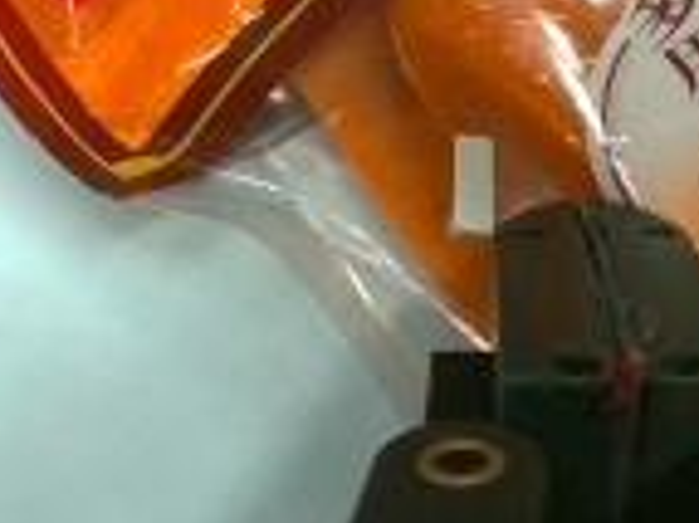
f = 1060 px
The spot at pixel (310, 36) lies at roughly 0.110 m from the camera.
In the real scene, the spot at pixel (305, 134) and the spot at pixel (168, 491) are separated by 0.041 m, point to point.
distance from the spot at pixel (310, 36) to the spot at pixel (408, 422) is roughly 0.040 m
